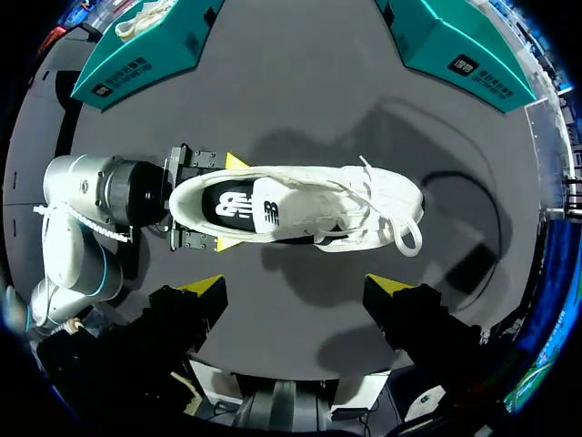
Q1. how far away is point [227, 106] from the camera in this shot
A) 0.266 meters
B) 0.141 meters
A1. A) 0.266 meters

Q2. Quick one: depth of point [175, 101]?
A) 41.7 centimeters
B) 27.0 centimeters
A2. B) 27.0 centimeters

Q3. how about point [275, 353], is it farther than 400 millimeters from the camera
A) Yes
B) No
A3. B) No

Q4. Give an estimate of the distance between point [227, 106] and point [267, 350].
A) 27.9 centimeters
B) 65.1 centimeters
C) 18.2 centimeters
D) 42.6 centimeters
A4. D) 42.6 centimeters

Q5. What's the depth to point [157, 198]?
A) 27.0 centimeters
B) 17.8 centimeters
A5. B) 17.8 centimeters

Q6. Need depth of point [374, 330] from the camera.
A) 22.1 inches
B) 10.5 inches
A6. B) 10.5 inches

